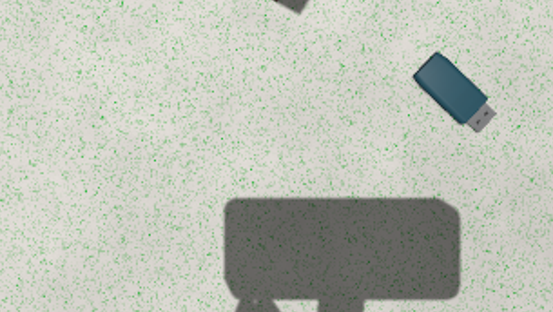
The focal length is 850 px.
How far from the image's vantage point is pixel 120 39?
0.440 metres

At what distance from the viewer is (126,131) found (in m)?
0.444

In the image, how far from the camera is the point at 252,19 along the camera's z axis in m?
0.445

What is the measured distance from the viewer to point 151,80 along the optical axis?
17.45 inches

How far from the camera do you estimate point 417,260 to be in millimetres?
461

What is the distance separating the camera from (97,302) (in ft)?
1.476

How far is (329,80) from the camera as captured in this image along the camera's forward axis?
450 millimetres
